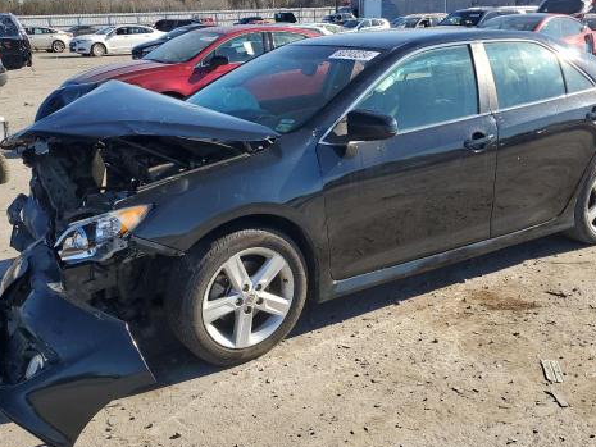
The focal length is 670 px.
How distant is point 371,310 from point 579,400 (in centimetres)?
140

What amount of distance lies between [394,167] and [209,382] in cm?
158

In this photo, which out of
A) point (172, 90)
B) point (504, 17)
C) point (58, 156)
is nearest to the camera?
point (58, 156)

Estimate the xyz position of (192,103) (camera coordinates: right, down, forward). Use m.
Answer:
(-0.71, -0.81, 4.51)

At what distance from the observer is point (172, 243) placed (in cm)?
324

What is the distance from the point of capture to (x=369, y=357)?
365 centimetres

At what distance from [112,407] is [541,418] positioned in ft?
6.69

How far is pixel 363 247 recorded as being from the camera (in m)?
3.83

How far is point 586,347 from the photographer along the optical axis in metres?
3.68

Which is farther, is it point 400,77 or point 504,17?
point 504,17

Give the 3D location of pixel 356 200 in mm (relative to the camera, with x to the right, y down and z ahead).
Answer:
(333, -130, 3755)

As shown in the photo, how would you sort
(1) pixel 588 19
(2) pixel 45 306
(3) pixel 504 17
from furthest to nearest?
(1) pixel 588 19 → (3) pixel 504 17 → (2) pixel 45 306

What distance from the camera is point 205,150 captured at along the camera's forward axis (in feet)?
11.4

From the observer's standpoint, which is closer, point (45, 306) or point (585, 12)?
point (45, 306)

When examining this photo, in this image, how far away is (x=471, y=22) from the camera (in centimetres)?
2158

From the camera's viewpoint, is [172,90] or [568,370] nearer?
[568,370]

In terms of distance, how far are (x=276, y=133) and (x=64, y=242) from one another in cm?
122

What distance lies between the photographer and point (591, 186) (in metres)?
4.87

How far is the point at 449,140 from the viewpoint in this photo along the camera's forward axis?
4054 millimetres

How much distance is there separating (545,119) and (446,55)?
852 millimetres

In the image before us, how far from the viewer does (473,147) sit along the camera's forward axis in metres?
4.13

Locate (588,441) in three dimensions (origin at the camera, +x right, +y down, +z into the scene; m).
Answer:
(1.27, 0.95, 2.88)

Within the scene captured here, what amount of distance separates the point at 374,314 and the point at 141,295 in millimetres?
1483
